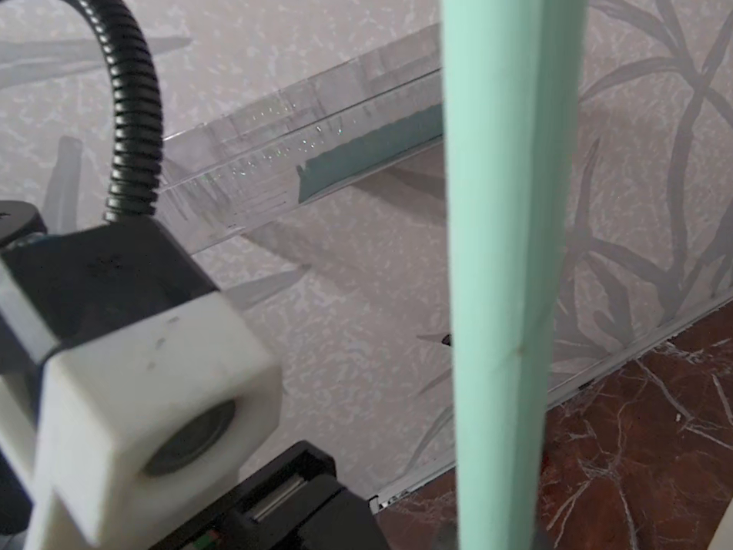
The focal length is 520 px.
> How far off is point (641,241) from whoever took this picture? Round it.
Estimated at 23 inches.
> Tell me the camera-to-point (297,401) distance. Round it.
I'd say 25 inches.
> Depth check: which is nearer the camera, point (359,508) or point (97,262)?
The closer one is point (97,262).
